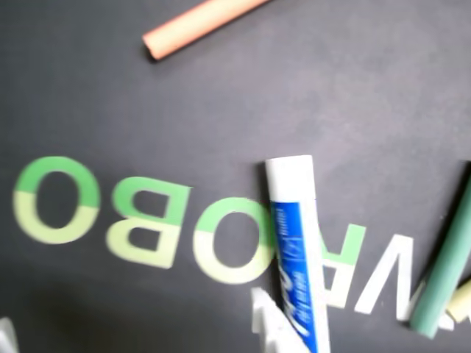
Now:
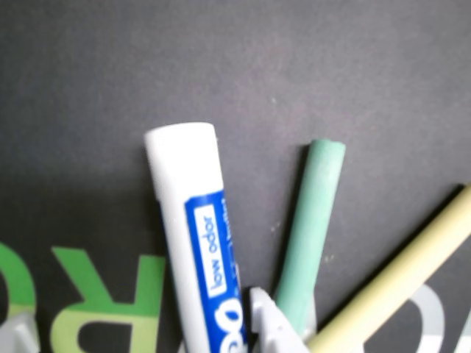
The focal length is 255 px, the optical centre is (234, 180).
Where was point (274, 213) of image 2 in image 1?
[443, 205]
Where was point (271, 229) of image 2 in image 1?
[439, 215]
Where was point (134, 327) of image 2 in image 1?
[338, 267]
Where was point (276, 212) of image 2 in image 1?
[444, 204]
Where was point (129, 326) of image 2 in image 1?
[335, 265]
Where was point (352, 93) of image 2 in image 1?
out of view
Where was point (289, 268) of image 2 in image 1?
[453, 241]
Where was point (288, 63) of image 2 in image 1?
[468, 105]
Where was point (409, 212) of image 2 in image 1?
out of view
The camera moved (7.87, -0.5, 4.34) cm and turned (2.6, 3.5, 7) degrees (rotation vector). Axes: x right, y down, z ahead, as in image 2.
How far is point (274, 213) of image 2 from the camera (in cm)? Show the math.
Same point in image 1: (443, 205)
Lens distortion: small
Corrected for the turn = (443, 205) rotated by (-2.6, -3.5, -7) degrees = (421, 192)
Disparity in x = 421 − 274 = 147 px
Pixels from centre = 421 − 234 = 187 px
Depth = (focal length × move right − pixels from centre × move ahead) / disparity = (255 × 7.87 − 187 × 4.34) / 147 = (2006.85 − 811.58) / 147 = 1195.27 / 147 = 8.1 cm
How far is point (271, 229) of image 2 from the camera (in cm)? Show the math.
Same point in image 1: (439, 215)
Lens distortion: small
Corrected for the turn = (439, 215) rotated by (-2.6, -3.5, -7) degrees = (419, 202)
Disparity in x = 419 − 271 = 148 px
Pixels from centre = 419 − 234 = 185 px
Depth = (focal length × move right − pixels from centre × move ahead) / disparity = (255 × 7.87 − 185 × 4.34) / 148 = (2006.85 − 802.9) / 148 = 1203.95 / 148 = 8.1 cm
